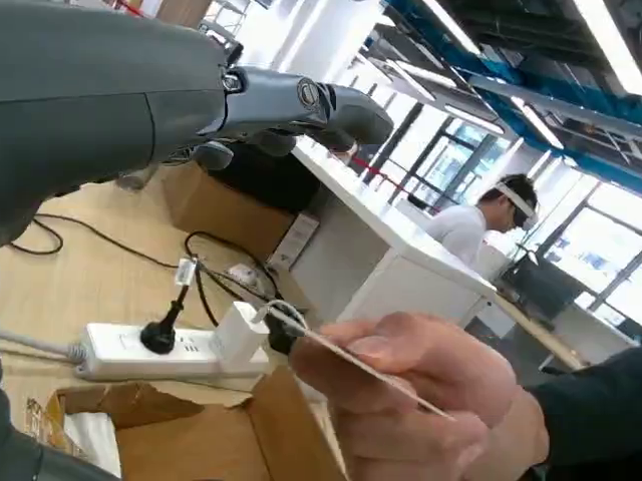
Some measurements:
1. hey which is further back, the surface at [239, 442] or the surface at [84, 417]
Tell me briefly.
The surface at [239, 442], it's more distant.
